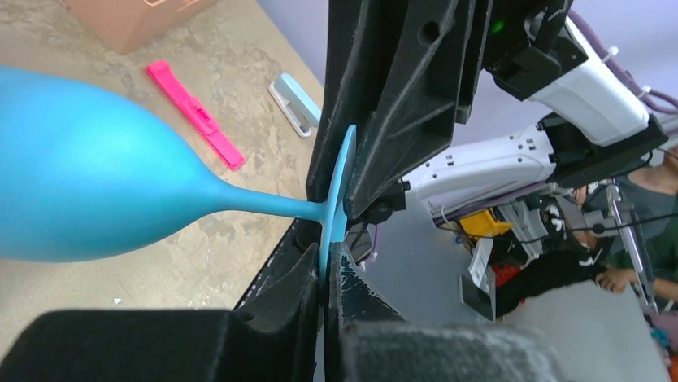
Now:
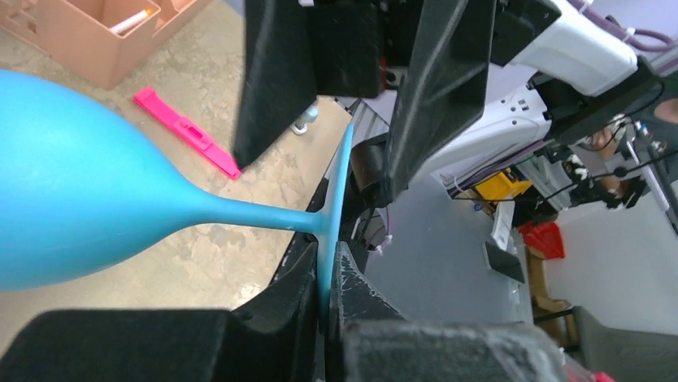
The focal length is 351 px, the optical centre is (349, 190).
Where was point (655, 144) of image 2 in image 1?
[633, 207]
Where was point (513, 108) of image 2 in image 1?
[520, 146]
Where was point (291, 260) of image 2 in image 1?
[277, 261]
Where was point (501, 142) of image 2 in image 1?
[502, 178]
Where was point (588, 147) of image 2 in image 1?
[573, 199]
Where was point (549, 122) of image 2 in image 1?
[553, 165]
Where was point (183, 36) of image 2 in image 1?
[205, 17]
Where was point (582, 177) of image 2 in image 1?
[557, 228]
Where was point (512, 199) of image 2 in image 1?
[492, 238]
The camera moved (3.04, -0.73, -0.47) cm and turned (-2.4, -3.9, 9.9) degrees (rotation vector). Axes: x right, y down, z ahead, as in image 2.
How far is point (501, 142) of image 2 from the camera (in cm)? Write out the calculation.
Same point in image 1: (502, 178)
Lens distortion: small
Corrected for the turn = (502, 178) rotated by (2.4, 3.9, -9.9) degrees = (526, 133)
Shift in x = 526 - 501 = 25 px
Pixels from centre = 526 - 349 = 177 px
Depth = (focal length * move right - pixels from centre * move ahead) / shift = (351 * 3.04 - 177 * (-0.47)) / 25 = (1067.04 - (-83.19)) / 25 = 1150.23 / 25 = 46.0 cm
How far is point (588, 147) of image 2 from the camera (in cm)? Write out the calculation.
Same point in image 1: (573, 199)
Lens distortion: small
Corrected for the turn = (573, 199) rotated by (2.4, 3.9, -9.9) degrees = (605, 142)
Shift in x = 605 - 588 = 17 px
Pixels from centre = 605 - 349 = 256 px
Depth = (focal length * move right - pixels from centre * move ahead) / shift = (351 * 3.04 - 256 * (-0.47)) / 17 = (1067.04 - (-120.32)) / 17 = 1187.36 / 17 = 69.8 cm
